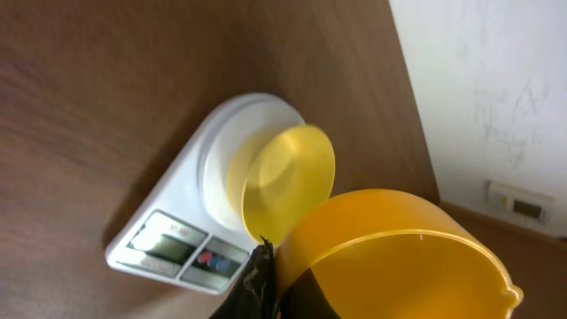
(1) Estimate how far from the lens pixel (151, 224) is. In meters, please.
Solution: around 0.251 meters
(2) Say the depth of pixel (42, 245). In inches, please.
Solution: around 8.6 inches
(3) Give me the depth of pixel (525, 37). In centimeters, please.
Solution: around 37.8 centimeters
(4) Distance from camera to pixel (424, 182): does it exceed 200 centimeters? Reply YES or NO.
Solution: NO
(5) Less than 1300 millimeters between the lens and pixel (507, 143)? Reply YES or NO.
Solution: YES
